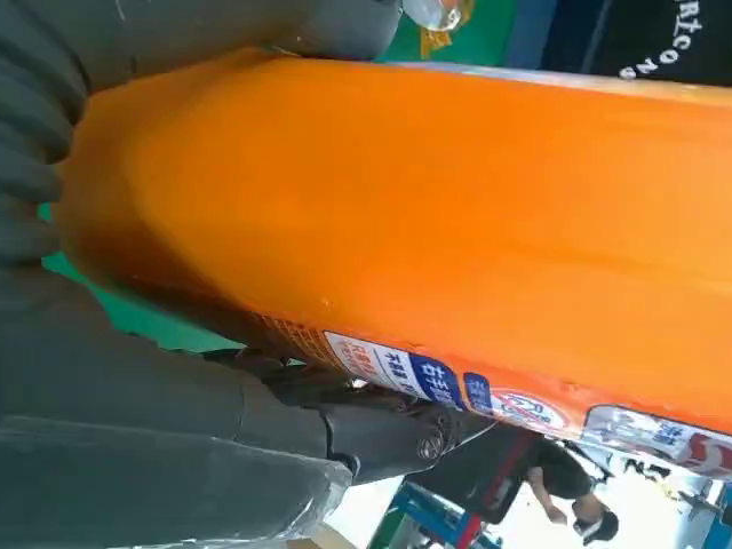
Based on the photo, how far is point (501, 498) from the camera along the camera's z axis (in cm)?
155.7

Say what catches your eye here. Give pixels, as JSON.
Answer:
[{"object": "held bottle", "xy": [508, 217]}]

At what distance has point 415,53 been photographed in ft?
1.675

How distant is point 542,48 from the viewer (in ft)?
2.358

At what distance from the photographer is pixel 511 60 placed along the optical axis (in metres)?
0.709
